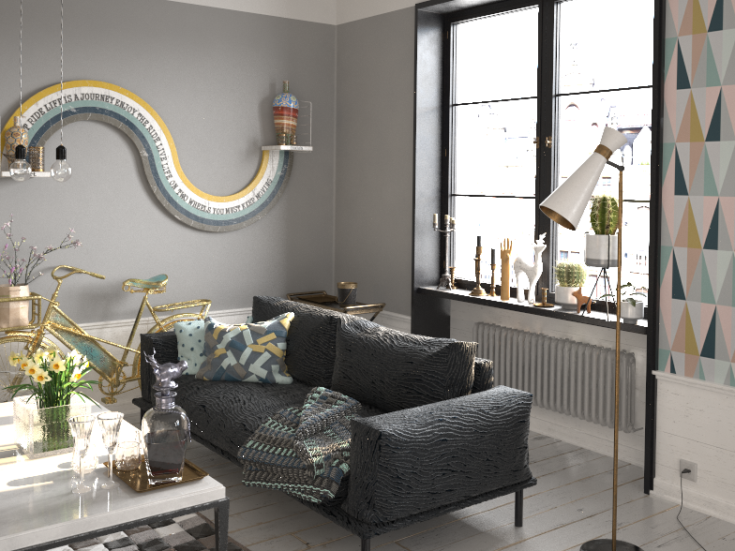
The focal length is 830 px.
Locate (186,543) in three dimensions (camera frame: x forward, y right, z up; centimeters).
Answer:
(345, -73, -107)

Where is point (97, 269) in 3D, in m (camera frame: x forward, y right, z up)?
(5.14, -1.65, 0.04)

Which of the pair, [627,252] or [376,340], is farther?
[627,252]

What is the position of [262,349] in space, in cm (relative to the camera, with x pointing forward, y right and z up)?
(444, -55, -39)

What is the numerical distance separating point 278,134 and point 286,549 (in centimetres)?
295

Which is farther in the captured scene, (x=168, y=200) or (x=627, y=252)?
(x=627, y=252)

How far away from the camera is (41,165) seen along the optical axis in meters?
4.74

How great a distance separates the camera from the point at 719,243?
12.1 ft

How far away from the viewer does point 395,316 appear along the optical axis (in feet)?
18.3

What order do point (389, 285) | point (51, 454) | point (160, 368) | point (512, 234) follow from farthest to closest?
point (512, 234) → point (389, 285) → point (51, 454) → point (160, 368)

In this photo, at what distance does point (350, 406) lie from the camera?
3.69 meters

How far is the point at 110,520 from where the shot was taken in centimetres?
252

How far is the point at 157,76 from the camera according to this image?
5.22 meters

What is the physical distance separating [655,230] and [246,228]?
285 centimetres

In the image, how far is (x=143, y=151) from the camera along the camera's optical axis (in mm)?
5191

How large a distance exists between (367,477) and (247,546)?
0.69 metres

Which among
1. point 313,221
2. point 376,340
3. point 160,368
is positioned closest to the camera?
point 160,368

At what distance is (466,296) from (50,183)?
101 inches

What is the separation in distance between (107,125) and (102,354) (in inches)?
54.8

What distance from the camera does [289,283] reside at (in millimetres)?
5970

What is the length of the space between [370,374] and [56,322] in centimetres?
204

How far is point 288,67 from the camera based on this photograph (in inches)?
227

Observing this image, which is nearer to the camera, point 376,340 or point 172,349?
point 376,340
